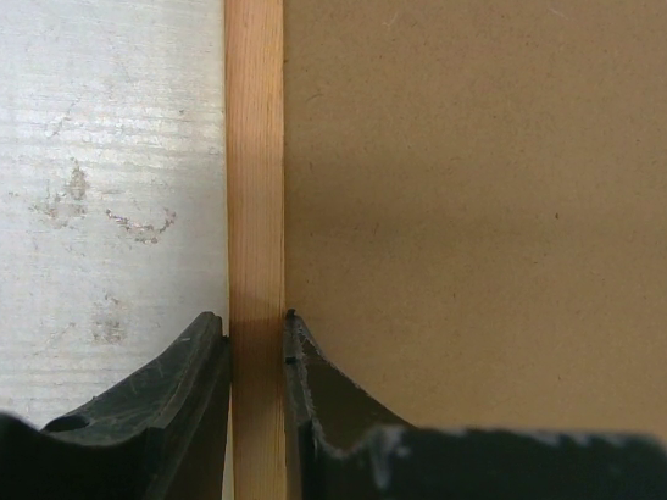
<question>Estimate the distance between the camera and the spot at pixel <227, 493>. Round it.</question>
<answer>roughly 15cm</answer>
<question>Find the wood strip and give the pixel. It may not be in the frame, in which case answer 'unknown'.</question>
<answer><254, 149></answer>
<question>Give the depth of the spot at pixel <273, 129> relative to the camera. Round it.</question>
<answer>roughly 14cm</answer>
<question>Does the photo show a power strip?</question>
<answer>no</answer>
